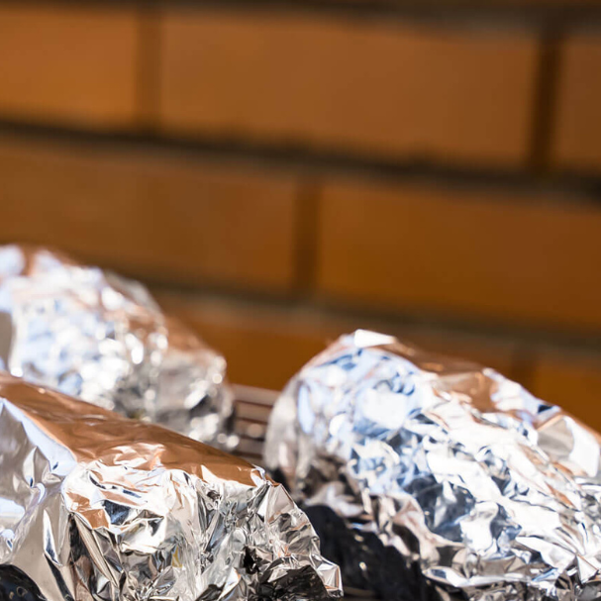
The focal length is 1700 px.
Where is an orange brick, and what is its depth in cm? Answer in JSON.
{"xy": [350, 82], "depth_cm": 93.4}
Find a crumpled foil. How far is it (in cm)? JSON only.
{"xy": [110, 547], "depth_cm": 38.7}
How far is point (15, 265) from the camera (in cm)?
58.1
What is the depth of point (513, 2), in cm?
85.7
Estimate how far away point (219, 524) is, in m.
0.390
